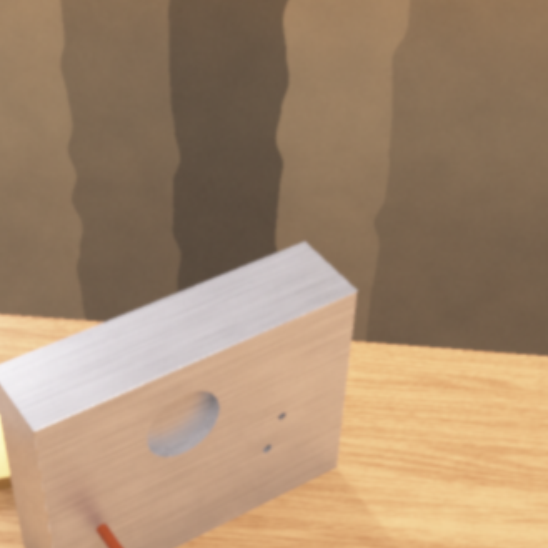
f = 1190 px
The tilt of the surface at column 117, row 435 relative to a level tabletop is 90°.
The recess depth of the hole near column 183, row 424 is 0.9 centimeters.
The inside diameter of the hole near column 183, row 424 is 4.8 centimeters.
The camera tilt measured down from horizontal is 40°.
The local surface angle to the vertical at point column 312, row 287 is 90°.
